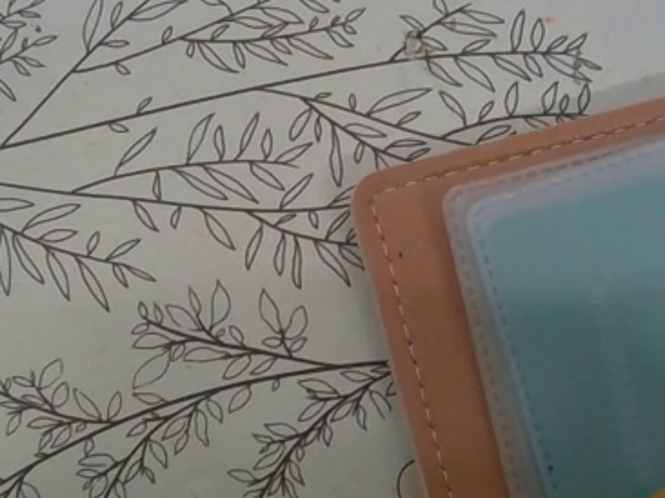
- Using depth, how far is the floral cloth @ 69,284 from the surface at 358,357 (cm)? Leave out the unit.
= 4.6
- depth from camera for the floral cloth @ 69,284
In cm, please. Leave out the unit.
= 10.8
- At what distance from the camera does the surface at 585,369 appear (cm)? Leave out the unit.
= 10.3
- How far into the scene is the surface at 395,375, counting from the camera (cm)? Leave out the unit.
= 10.5
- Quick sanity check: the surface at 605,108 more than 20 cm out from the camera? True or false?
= False
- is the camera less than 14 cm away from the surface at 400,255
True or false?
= True
